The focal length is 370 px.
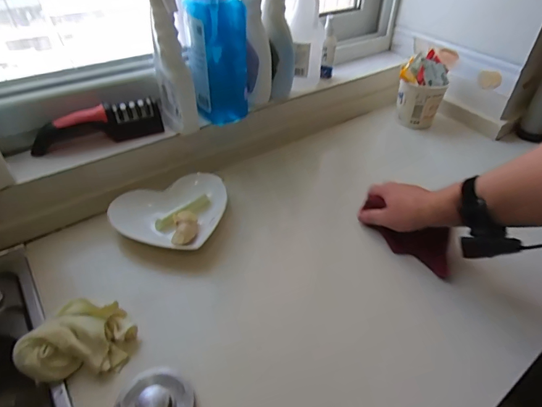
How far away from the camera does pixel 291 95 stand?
81.9 centimetres

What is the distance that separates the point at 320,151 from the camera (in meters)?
0.907

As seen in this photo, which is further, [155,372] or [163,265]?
[163,265]

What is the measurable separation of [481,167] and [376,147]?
10.14 inches

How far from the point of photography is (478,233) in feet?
1.648

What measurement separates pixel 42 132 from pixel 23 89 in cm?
7.7

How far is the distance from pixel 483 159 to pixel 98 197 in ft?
2.806

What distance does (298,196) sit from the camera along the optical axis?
94.0cm

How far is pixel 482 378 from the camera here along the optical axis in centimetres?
44.0

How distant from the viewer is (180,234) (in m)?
0.583

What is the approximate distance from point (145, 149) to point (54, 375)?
0.372 meters

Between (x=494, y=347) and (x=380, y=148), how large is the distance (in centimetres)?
56.7

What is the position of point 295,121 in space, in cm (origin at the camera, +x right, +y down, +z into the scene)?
(5.5, -18.1, 82.7)

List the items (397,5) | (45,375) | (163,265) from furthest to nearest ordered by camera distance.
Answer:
(397,5), (163,265), (45,375)

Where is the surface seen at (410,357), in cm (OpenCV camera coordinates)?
(18.0, 19.8, 47.2)

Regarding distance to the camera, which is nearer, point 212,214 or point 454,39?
point 212,214

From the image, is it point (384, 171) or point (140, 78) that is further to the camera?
point (384, 171)

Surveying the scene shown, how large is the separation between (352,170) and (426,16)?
0.430 metres

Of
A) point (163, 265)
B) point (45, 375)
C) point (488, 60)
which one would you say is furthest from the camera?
point (488, 60)

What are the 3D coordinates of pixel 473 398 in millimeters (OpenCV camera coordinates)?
(236, 227, 425)

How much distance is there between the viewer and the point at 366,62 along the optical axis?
0.970 metres

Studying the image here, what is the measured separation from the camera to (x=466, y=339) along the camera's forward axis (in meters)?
0.473

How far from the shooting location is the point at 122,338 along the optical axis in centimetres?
46.5
